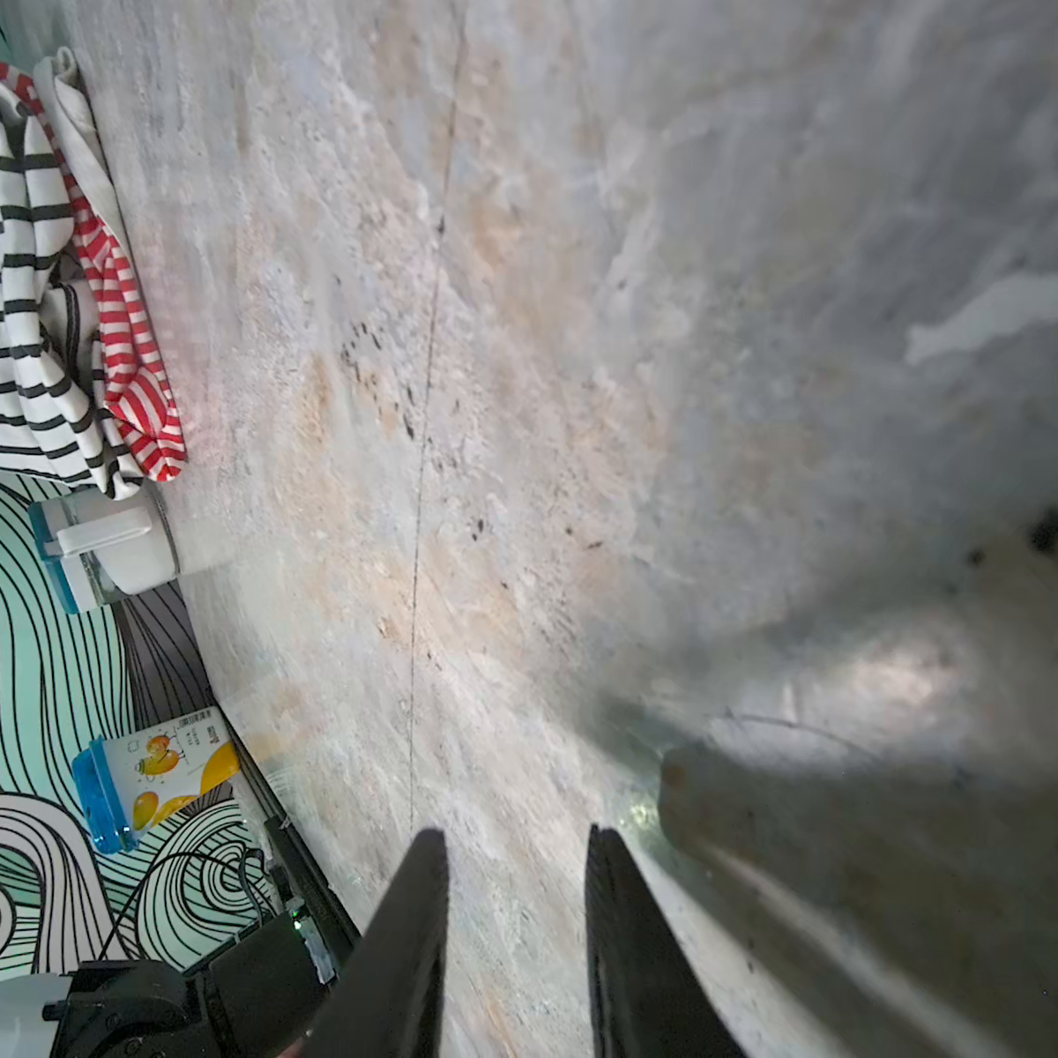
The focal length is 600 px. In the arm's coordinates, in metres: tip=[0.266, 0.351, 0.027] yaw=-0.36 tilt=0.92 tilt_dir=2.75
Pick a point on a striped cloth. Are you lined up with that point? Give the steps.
Striped cloth: pixel (133, 394)
Where the gripper would land if lowered vertically: (593, 794)
Error right in the image ~ -0.300 m
Error up in the image ~ 0.012 m
Image right, in the arm's axes = (cos(yaw), sin(yaw)) = (cos(-0.36), sin(-0.36)) = (0.936, -0.352)
Image up, in the arm's axes = (-sin(yaw), cos(yaw)) = (0.352, 0.936)
Move = error right * image right + error up * image up = -0.300 * (0.936, -0.352) + 0.012 * (0.352, 0.936) = (-0.277, 0.117) m
New position = tip + move = (0.266, 0.351) + (-0.277, 0.117) = (-0.011, 0.468) m
Length of the move = sqrt((-0.277)**2 + 0.117**2) = 0.301 m
Lined up (within 0.02 m)? 0.301 >= 0.02, so no
